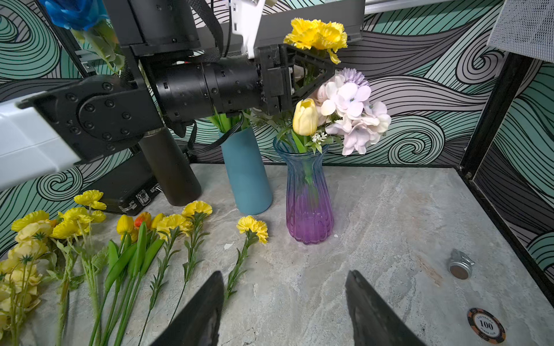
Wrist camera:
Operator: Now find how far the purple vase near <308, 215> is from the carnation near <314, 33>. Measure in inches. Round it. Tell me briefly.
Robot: Around 11 inches, point to point.
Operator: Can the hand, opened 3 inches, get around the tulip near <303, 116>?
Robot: yes
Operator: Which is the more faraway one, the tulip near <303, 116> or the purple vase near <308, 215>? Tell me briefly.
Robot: Looks like the purple vase.
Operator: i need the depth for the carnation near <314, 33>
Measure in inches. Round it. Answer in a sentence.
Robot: That's 9 inches.
